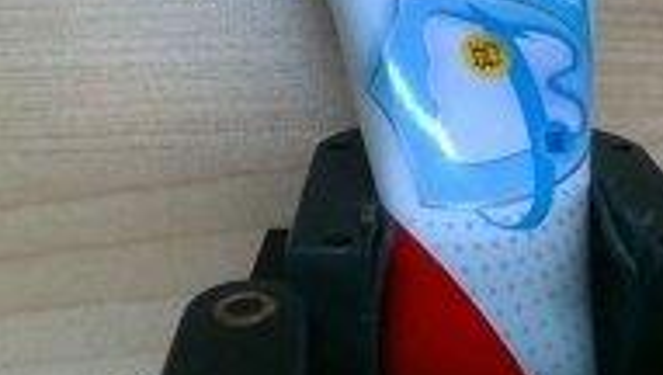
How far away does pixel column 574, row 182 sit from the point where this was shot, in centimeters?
Its depth is about 8 cm.
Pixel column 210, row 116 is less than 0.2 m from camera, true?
yes
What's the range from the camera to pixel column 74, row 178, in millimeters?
It's 120 mm away.
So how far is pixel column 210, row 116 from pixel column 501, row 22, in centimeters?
Straight line: 6 cm.
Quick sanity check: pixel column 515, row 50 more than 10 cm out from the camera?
no
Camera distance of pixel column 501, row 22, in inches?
Around 3 in.
